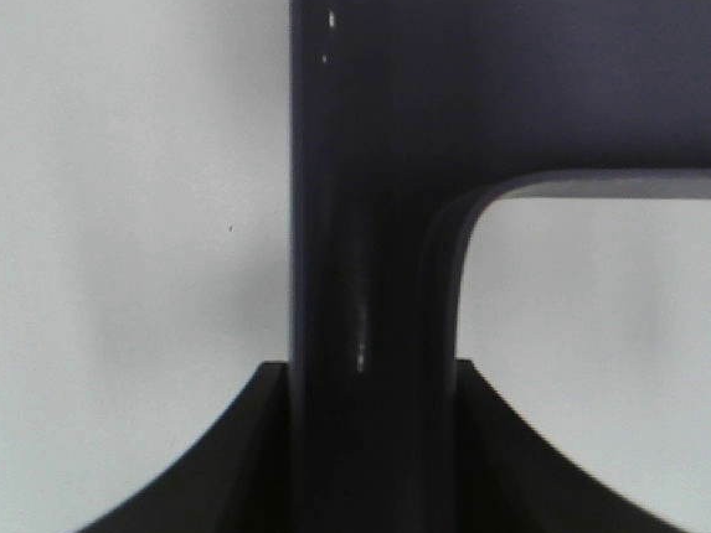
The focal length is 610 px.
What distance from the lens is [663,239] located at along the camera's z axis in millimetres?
200

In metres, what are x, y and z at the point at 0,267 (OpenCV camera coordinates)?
(-0.103, 0.000, 0.180)

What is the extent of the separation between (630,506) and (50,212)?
0.546 ft

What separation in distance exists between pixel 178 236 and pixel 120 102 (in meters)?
0.041

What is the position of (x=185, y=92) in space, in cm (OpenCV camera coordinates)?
(-4.9, -5.1, 17.7)

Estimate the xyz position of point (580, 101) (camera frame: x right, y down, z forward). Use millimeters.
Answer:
(46, -34, 125)

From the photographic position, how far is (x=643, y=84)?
127 millimetres

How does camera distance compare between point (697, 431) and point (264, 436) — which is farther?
point (697, 431)

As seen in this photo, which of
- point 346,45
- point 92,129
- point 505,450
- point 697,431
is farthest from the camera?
point 697,431

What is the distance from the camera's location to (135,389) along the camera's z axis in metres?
0.189

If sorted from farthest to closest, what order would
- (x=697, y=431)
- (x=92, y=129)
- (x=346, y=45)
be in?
(x=697, y=431) > (x=92, y=129) > (x=346, y=45)

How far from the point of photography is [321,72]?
11.2 centimetres

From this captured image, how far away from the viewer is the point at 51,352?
185mm

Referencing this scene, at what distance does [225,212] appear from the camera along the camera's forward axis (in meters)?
0.184

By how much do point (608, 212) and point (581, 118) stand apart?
0.081 m

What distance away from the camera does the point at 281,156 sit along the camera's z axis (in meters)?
0.183

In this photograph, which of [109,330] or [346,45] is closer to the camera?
[346,45]

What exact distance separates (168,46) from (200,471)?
5.30 inches

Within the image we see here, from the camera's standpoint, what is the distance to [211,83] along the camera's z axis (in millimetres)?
178

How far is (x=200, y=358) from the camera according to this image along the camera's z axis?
190 millimetres

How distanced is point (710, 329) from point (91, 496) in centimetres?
20.5

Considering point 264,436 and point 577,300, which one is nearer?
point 264,436

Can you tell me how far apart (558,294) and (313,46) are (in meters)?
0.124
